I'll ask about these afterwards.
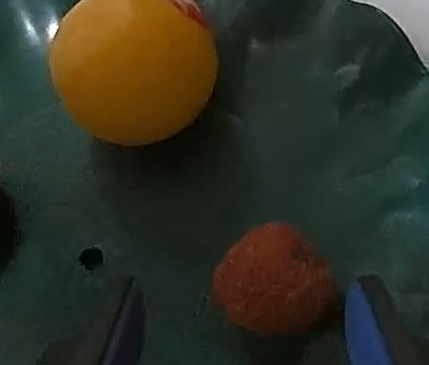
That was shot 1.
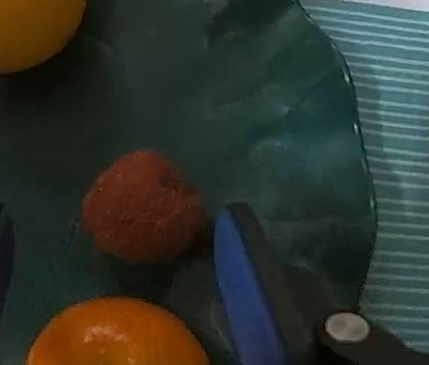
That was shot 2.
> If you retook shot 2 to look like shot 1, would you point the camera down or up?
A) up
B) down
A
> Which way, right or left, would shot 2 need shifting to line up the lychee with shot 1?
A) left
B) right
B
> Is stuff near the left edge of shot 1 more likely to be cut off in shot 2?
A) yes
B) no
A
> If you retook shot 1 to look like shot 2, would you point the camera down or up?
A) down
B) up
A
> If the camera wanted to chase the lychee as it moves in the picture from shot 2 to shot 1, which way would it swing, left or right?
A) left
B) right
B
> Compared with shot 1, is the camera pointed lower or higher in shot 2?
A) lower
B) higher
A
